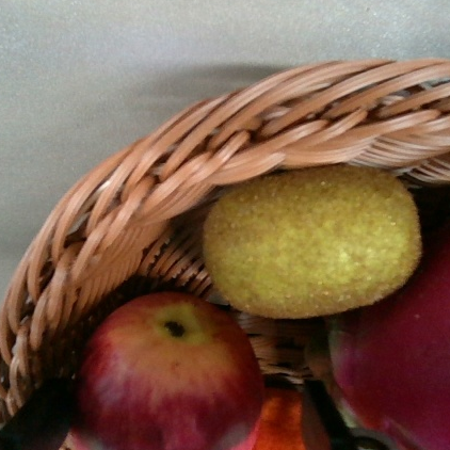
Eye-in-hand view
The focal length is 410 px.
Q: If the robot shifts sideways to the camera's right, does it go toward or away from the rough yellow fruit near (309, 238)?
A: toward
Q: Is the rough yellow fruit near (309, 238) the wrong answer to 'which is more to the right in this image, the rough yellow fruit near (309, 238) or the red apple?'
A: no
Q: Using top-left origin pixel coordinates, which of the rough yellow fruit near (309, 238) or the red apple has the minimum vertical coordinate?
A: the rough yellow fruit
